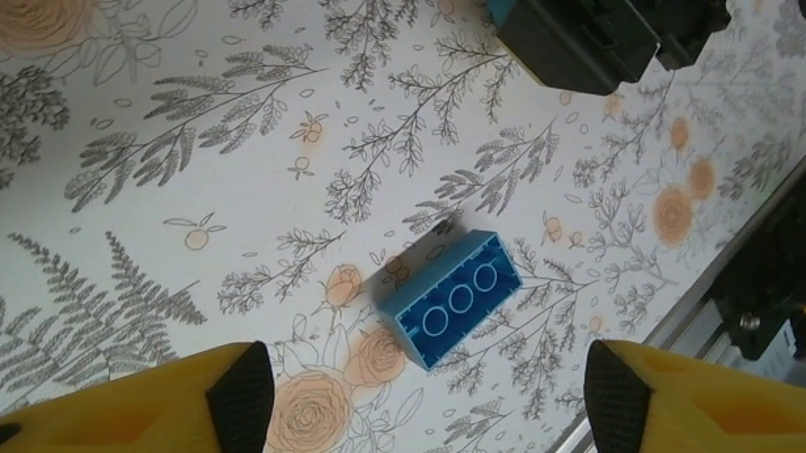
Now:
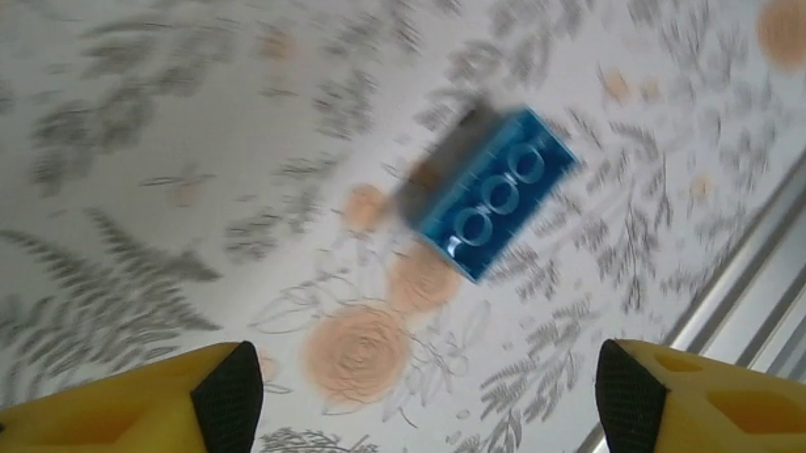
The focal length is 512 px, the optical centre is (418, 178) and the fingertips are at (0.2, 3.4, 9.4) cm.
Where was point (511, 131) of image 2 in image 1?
[479, 248]
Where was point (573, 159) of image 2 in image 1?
[519, 281]
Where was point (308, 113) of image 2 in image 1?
[320, 193]
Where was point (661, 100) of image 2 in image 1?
[582, 248]
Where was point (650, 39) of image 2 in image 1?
[583, 200]
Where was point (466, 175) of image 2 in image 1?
[440, 277]
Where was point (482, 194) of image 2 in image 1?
[446, 293]
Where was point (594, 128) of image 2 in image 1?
[532, 259]
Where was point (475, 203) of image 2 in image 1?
[439, 300]
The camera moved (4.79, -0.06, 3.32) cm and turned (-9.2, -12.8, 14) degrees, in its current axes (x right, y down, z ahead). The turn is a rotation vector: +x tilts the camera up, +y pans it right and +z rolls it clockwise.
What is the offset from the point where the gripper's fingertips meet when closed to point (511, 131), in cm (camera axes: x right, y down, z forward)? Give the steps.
Match in image 1: (479, 248)
Lens distortion: small
Without the rotation = (479, 248) rotated by (9.2, 12.8, -14) degrees = (604, 135)
Disparity in x = 604 - 511 = 93 px
Pixels from centre = 604 - 418 = 186 px
Depth = (focal length * move right - pixels from centre * move ahead) / disparity = (512 * 4.79 - 186 * 3.32) / 93 = (2452.48 - 617.52) / 93 = 1834.96 / 93 = 19.7 cm
Right of the camera = (x - centre x) * depth / focal length = (511 - 418) * 19.7 / 512 = 3.6 cm
Down from the camera = (y - centre y) * depth / focal length = (131 - 178) * 19.7 / 512 = -1.8 cm
From the fingertips = (right, down, depth) - fingertips = (3.6, -1.8, 19.7) - (0.2, 3.4, 9.4) = (3.4, -5.2, 10.3) cm
Between the fingers? no
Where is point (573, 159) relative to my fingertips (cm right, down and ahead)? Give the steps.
Match in image 1: (519, 281)
Lens distortion: small
Without the rotation = (519, 281) rotated by (9.2, 12.8, -14) degrees = (656, 159)
Disparity in x = 656 - 573 = 83 px
Pixels from centre = 656 - 418 = 238 px
Depth = (focal length * move right - pixels from centre * move ahead) / disparity = (512 * 4.79 - 238 * 3.32) / 83 = (2452.48 - 790.16) / 83 = 1662.32 / 83 = 20.0 cm
Right of the camera = (x - centre x) * depth / focal length = (573 - 418) * 20.0 / 512 = 6.1 cm
Down from the camera = (y - centre y) * depth / focal length = (159 - 178) * 20.0 / 512 = -0.7 cm
From the fingertips = (right, down, depth) - fingertips = (6.1, -0.7, 20.0) - (0.2, 3.4, 9.4) = (5.9, -4.1, 10.6) cm
Between the fingers? no
